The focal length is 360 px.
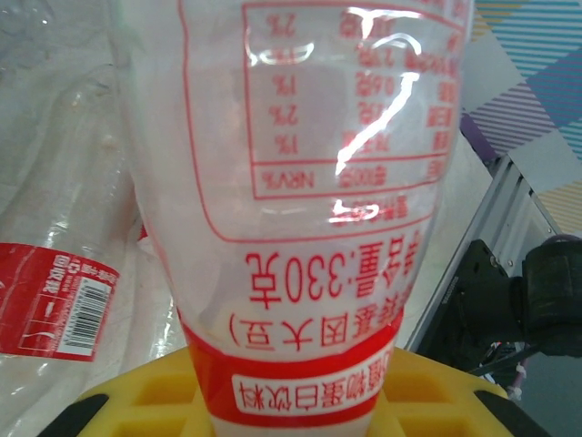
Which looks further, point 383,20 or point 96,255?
point 96,255

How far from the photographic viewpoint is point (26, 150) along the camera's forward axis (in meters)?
0.22

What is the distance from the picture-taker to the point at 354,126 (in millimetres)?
47

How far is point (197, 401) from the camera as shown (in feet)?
0.20

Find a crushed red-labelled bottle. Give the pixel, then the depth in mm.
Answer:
(55,301), 155 mm

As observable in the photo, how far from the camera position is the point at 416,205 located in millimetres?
54

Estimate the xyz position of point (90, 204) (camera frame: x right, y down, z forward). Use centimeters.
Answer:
(-10.9, -0.9, 19.9)

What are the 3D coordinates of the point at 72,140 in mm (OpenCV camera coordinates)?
(-138, -51, 229)

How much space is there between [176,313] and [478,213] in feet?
1.35

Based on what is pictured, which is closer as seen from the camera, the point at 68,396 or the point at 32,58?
the point at 68,396

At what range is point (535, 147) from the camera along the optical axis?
1.790 ft

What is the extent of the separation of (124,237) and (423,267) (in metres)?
0.30

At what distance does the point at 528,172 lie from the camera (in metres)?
0.57

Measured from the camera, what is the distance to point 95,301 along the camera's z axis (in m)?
0.17

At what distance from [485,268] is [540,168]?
249mm

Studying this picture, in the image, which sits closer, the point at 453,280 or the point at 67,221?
the point at 67,221

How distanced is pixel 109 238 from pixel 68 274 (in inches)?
1.54

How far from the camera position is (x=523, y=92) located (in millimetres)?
515
